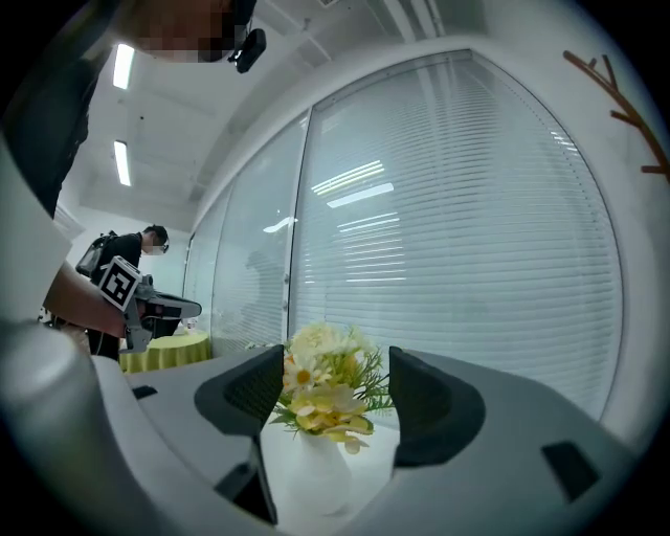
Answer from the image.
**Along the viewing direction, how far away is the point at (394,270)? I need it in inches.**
I'd estimate 15 inches.

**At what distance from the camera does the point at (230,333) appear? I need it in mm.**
Close to 875 millimeters.

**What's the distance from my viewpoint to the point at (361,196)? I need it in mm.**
Roughly 478 millimeters from the viewpoint.

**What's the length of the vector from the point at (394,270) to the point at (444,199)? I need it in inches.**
roughly 9 inches

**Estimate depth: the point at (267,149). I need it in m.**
1.01 meters.

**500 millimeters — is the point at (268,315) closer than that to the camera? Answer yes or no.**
no

